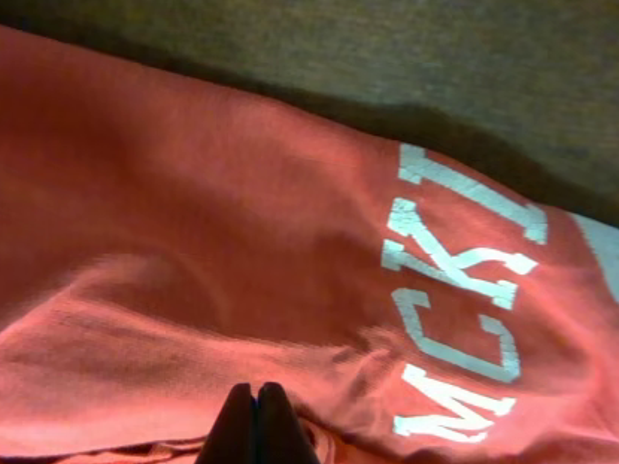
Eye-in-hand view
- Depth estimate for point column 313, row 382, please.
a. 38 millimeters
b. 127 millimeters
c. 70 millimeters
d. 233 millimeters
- b
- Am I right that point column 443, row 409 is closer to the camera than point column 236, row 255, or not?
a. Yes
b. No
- b
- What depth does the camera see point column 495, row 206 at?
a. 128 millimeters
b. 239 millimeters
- a
